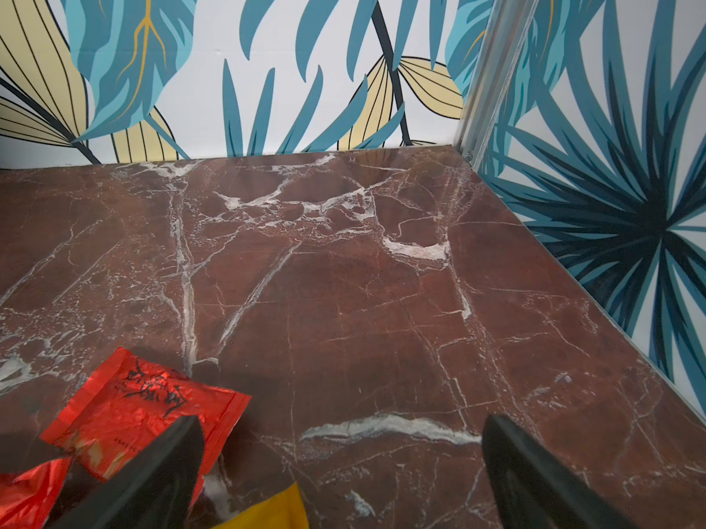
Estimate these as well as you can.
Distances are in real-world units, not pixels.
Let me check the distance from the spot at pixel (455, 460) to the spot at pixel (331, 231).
Around 20.1 centimetres.
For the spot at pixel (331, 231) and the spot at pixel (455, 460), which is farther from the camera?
I'd go with the spot at pixel (331, 231).
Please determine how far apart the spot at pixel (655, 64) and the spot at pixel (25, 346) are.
Best guess: 52.2 centimetres.
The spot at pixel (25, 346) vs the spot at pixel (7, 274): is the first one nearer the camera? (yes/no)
Yes.
